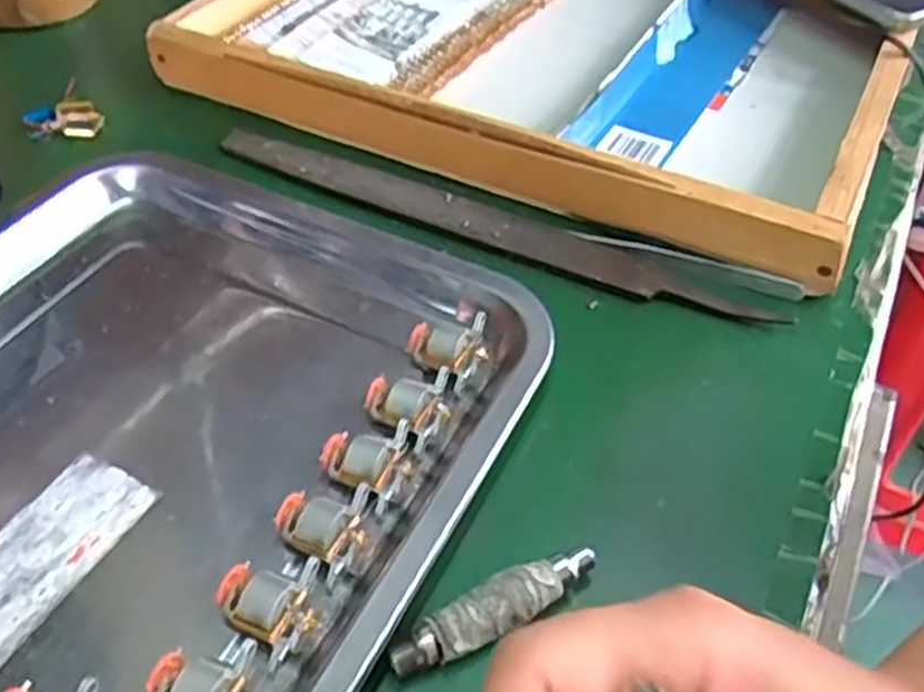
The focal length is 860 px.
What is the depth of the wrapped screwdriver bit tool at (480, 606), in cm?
27.5
